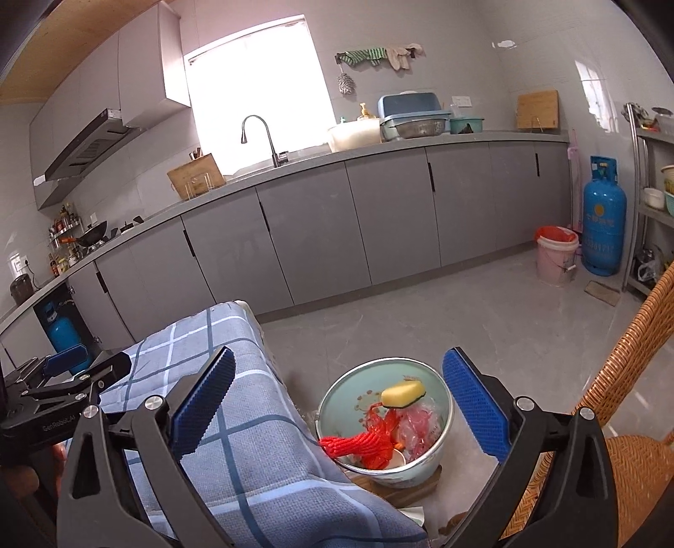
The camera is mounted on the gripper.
**Question:** Of the surface at [210, 381] and the surface at [490, 345], which is a longer way from the camera?
1. the surface at [210, 381] 2. the surface at [490, 345]
**Answer:** 2.

**Question:** How far away from the viewer does the surface at [456, 237] sit?
1. 130.4 cm 2. 64.0 cm 3. 91.3 cm
**Answer:** 1.

**Question:** Which object has the greater depth, the surface at [306, 386] or the surface at [300, 178]?
1. the surface at [306, 386] 2. the surface at [300, 178]
**Answer:** 2.

**Question:** How far back from the lens is the surface at [178, 309]?
1. 41.6 cm 2. 132.0 cm 3. 74.1 cm
**Answer:** 2.

